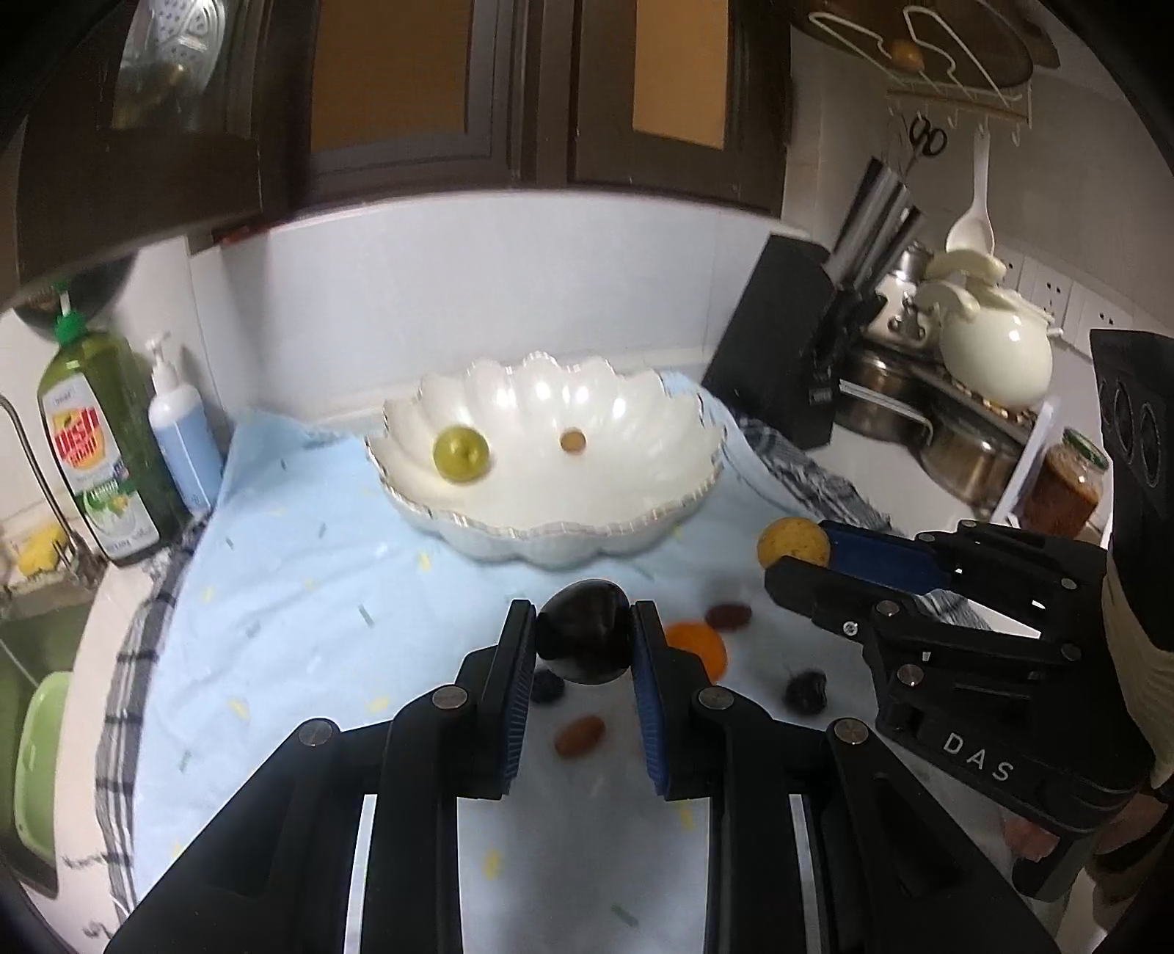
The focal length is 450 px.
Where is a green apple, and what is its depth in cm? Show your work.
Location: (462, 448)
Edges: (461, 425), (461, 482)
Size in pixels = 482 - 425 = 57 px
Real size ~ 4.7 cm
Distance from the camera = focal length * real size / size in pixels = 450 * 4.7 / 57 = 37.1 cm
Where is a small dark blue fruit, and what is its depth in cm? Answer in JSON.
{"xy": [548, 687], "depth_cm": 23.1}
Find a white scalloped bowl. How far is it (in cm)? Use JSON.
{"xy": [552, 508], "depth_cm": 36.1}
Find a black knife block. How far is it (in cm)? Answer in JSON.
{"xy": [776, 369], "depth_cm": 43.7}
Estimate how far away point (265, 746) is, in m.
0.18
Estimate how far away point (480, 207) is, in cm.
36.1
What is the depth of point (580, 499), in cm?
36.9
